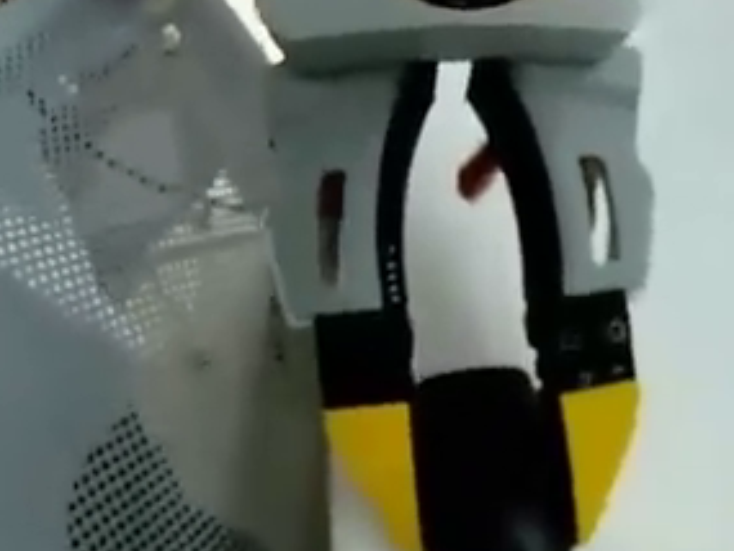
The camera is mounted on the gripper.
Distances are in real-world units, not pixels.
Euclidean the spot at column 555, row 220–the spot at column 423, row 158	0.16m.
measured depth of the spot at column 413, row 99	0.13m.
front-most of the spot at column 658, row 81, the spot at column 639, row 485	The spot at column 639, row 485.
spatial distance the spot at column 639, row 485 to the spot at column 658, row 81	0.29m.
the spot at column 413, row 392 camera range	0.12m.
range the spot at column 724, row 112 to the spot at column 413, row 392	0.31m.
